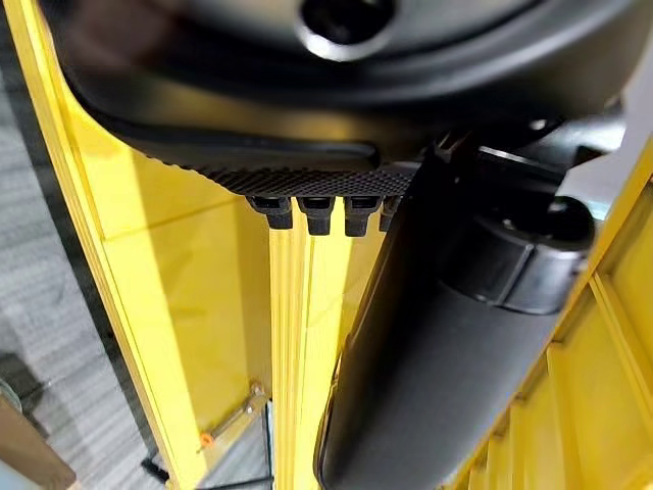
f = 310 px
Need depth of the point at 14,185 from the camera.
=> About 21.1 inches.
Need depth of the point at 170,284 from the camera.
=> About 26.2 inches.
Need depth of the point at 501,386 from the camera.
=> About 2.9 inches.
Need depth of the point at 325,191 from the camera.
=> About 3.7 inches.
